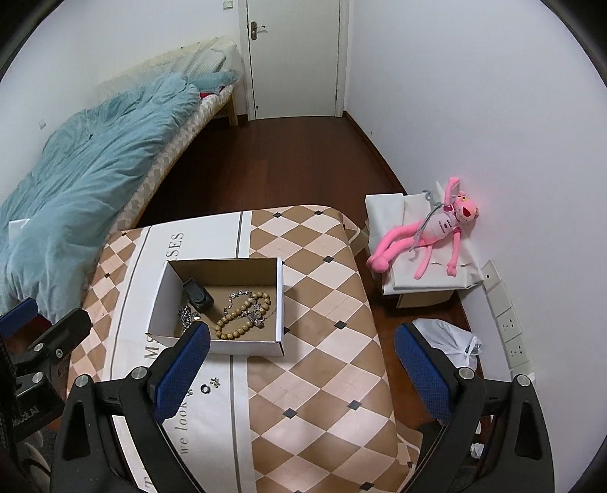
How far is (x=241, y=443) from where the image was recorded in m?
0.222

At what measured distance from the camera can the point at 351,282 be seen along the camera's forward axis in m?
0.370

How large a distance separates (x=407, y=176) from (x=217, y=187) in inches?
41.91

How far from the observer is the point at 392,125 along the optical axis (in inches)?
43.88

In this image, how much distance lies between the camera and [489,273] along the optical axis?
1.853 ft

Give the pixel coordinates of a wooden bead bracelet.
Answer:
(242, 317)

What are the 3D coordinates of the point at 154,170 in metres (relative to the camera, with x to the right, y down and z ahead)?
(-0.510, -0.303, 0.650)

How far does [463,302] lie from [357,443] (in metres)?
0.723

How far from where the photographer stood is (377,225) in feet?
2.603

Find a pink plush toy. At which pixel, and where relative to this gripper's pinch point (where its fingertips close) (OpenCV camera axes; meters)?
(428,231), offset (0.428, -0.125, 0.579)

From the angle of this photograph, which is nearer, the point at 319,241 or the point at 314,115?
the point at 319,241

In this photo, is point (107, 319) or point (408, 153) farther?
point (408, 153)

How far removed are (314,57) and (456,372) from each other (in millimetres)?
2307

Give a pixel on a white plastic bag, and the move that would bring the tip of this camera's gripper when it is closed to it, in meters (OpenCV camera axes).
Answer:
[451, 341], offset (0.444, 0.212, 0.432)

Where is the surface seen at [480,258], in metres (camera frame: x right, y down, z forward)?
(0.588, 0.002, 0.605)

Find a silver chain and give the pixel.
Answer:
(186, 316)

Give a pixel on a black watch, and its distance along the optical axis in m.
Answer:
(197,295), 0.296 m

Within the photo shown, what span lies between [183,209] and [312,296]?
1.103 metres

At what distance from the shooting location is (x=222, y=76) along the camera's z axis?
1.284 m

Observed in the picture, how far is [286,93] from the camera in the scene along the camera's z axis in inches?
70.34

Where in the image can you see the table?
(326, 303)

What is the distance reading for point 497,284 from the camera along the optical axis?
52.8 cm

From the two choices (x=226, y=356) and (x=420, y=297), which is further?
(x=420, y=297)
